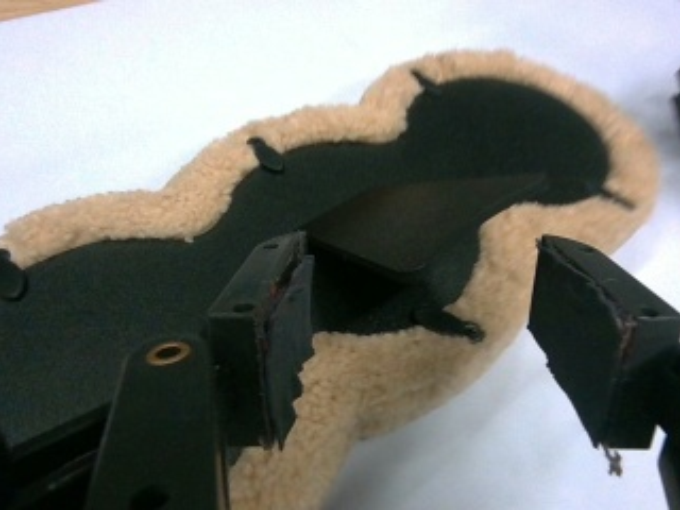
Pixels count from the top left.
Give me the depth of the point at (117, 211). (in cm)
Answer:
~16 cm
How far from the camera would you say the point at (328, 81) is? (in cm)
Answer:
~26 cm
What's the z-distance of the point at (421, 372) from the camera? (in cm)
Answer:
~13 cm
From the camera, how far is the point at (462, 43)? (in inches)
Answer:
~12 in
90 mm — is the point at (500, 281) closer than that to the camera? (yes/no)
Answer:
no
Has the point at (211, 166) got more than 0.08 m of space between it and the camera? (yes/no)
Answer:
yes
